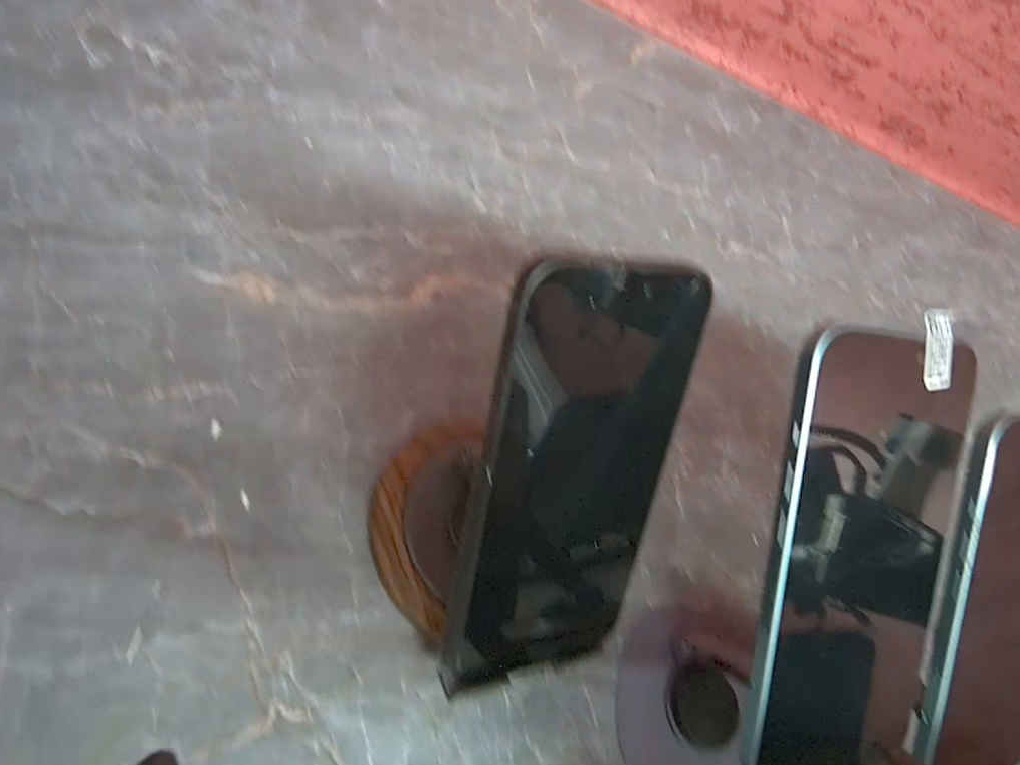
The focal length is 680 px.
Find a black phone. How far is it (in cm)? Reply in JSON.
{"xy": [606, 324], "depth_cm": 20.2}
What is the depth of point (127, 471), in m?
0.25
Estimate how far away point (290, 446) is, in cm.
27.8
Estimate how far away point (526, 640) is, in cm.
24.6
